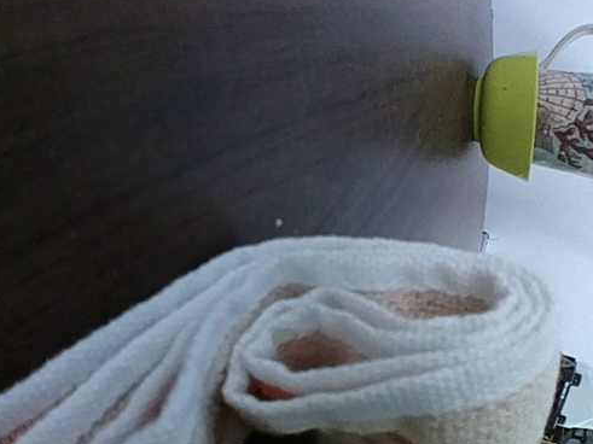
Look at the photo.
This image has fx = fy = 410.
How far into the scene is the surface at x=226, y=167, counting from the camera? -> 7.4 cm or so.
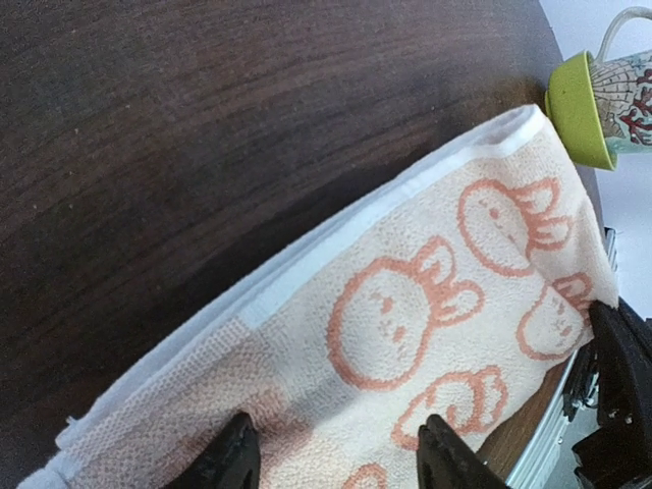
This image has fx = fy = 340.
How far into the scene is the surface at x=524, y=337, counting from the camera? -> 13.7 cm or so.
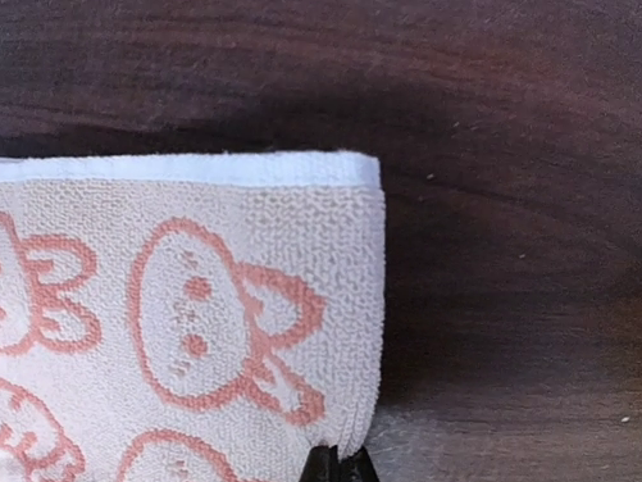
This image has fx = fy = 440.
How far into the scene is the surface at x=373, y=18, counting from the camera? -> 11.5 cm or so.
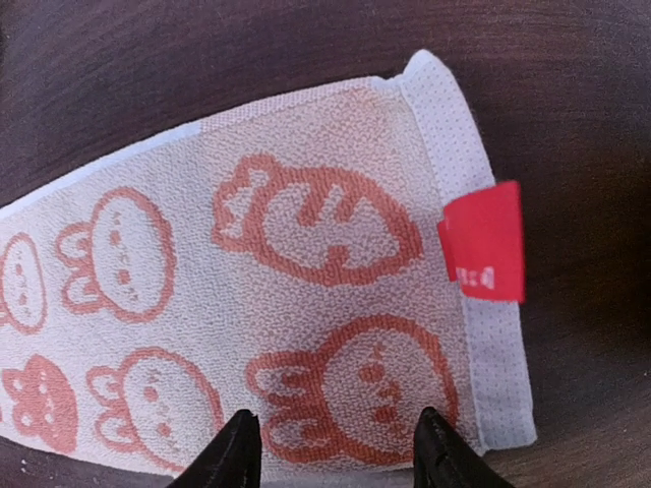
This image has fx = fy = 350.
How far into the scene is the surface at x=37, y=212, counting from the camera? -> 12.2 cm or so.
